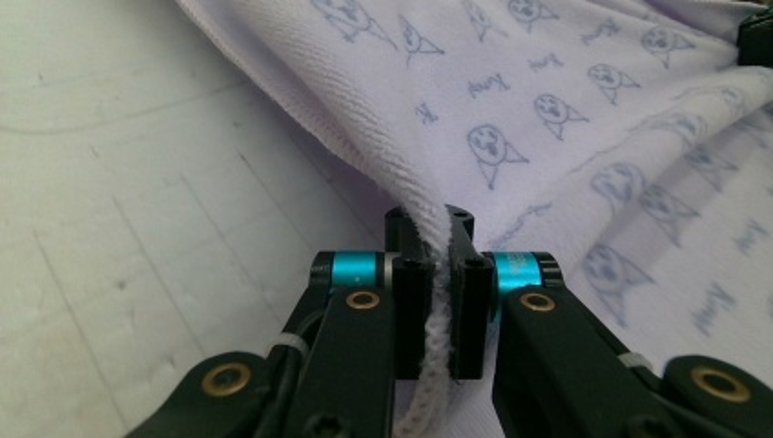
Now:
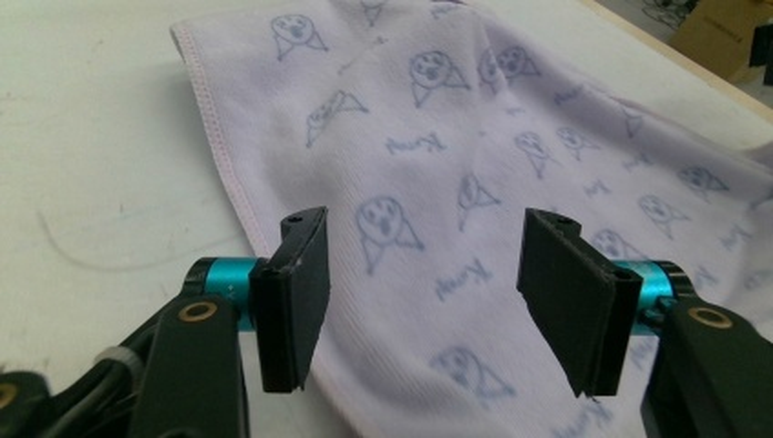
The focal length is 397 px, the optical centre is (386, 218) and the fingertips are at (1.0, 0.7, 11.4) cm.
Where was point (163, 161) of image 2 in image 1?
[86, 35]
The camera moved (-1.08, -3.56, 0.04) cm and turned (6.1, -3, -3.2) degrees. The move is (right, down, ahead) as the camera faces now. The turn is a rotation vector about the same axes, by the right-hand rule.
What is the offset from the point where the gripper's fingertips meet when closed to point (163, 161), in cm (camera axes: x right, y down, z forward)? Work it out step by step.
In image 1: (86, 35)
Lens distortion: small
Without the rotation = (86, 35) rotated by (-6.1, 3, 3.2) degrees = (138, 75)
Parallax in y = 75 - 161 = -86 px
Pixels from centre = 75 - 218 = -143 px
Depth = (focal length * move down - pixels from centre * move ahead) / parallax = (397 * (-3.56) - (-143) * 0.04) / (-86) = (-1413.32 - (-5.72)) / (-86) = -1407.6 / (-86) = 16.4 cm
Right of the camera ~ -9.4 cm
Down from the camera ~ -2.4 cm
Offset = (right, down, depth) - fingertips = (-9.4, -2.4, 16.4) - (1.0, 0.7, 11.4) = (-10.4, -3.1, 5.0) cm
Between the fingers? no
